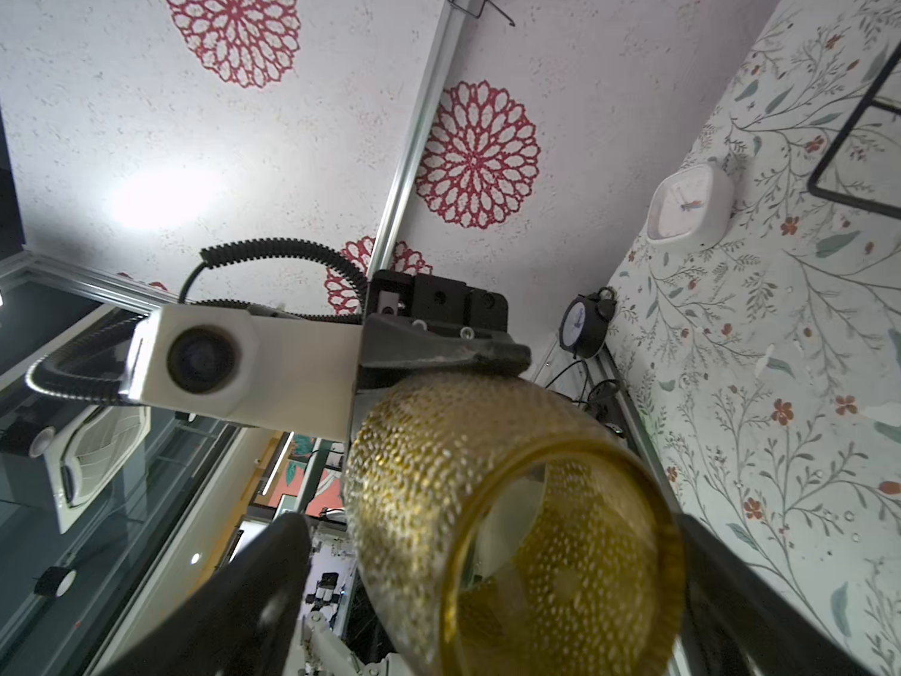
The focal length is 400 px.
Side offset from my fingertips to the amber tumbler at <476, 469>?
0.2 centimetres left.
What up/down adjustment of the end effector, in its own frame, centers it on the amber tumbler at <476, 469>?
3.2 centimetres up.
